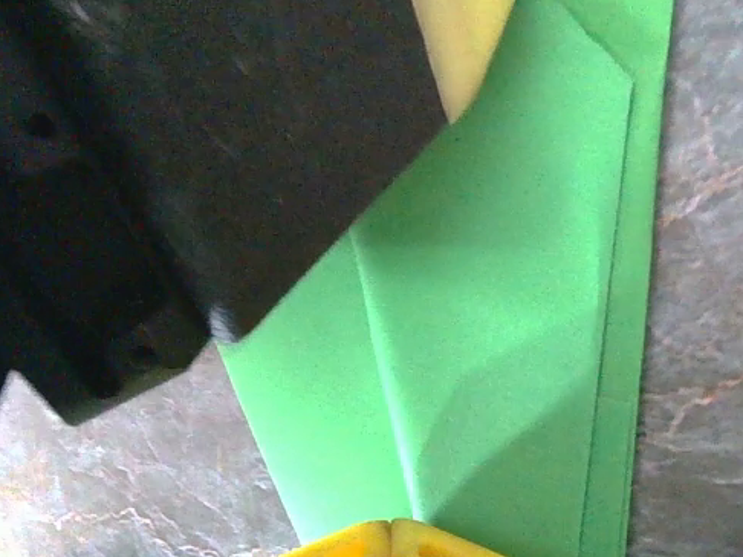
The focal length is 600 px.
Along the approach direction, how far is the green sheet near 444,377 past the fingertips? 1.1 cm.
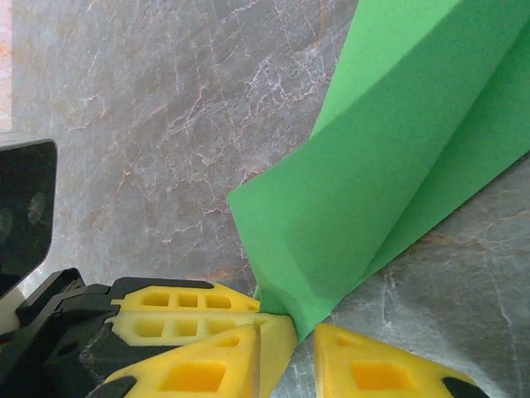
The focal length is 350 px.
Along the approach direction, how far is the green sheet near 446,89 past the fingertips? 2.8 cm.
